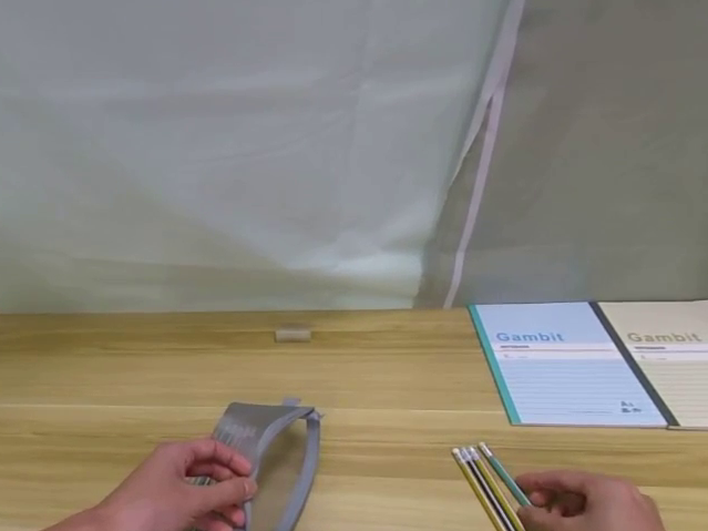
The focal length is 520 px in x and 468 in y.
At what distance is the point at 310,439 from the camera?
1.685 ft

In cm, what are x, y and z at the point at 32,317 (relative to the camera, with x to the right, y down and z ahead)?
(-45.9, 7.8, 67.0)

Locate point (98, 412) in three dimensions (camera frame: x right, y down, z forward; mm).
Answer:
(-292, 186, 543)

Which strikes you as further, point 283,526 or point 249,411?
point 249,411

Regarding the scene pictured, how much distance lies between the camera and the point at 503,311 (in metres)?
0.733

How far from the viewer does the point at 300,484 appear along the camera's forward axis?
48.1 cm

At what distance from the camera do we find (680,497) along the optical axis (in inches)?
20.68

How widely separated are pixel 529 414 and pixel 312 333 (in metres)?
0.262

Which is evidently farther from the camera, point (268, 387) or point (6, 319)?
point (6, 319)

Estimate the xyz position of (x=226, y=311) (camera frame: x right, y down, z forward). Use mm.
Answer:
(-177, 70, 706)

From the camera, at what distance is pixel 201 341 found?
65.8cm

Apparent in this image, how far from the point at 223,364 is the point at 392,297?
24.7 cm

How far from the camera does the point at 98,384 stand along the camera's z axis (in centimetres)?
57.7

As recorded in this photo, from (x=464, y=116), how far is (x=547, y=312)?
1.023ft

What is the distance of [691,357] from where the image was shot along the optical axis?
67.9 centimetres

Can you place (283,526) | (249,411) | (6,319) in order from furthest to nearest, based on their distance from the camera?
(6,319)
(249,411)
(283,526)

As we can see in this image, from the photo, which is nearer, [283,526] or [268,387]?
[283,526]

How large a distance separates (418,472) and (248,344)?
0.873 ft

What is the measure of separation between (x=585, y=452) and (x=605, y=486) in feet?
0.365

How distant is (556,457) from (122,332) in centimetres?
53.3

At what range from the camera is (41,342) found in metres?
0.633

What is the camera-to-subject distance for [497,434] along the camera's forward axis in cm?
56.6

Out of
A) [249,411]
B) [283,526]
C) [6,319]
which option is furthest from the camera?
[6,319]
